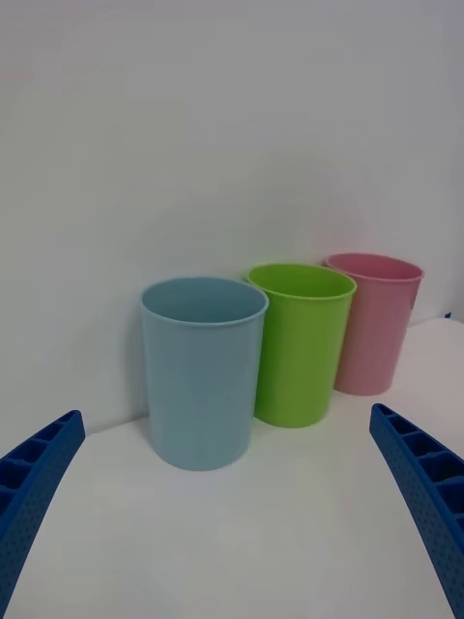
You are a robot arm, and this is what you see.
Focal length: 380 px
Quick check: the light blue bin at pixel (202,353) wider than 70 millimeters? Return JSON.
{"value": true}
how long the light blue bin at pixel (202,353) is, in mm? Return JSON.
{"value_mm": 266}
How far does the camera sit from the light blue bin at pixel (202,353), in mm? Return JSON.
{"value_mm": 433}
